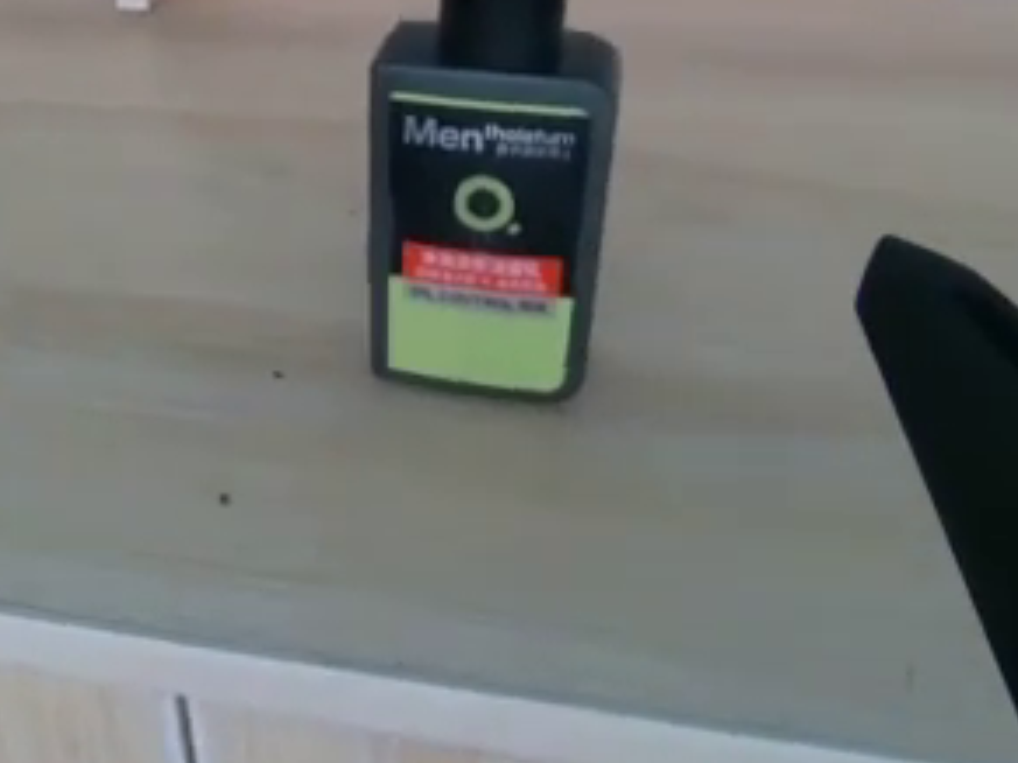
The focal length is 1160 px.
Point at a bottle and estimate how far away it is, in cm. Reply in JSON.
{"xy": [491, 82], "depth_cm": 28.0}
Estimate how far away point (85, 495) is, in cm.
30.8
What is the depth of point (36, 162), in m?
0.470
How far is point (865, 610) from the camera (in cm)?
26.7
